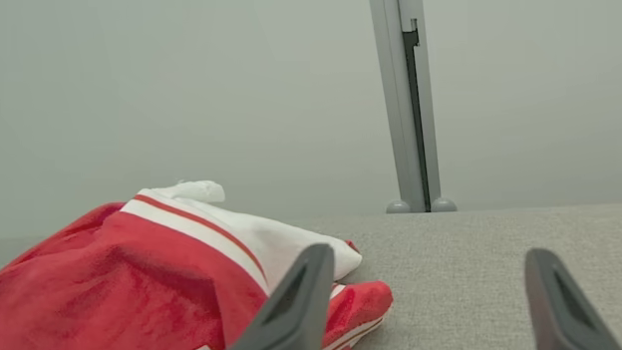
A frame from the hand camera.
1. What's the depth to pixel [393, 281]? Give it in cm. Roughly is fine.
33
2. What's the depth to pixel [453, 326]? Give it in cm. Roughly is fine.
27
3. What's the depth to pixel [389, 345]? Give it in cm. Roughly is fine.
27
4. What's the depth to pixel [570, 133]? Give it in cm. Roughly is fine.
62
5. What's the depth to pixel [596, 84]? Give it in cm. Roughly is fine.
59
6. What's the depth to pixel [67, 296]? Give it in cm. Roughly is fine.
22
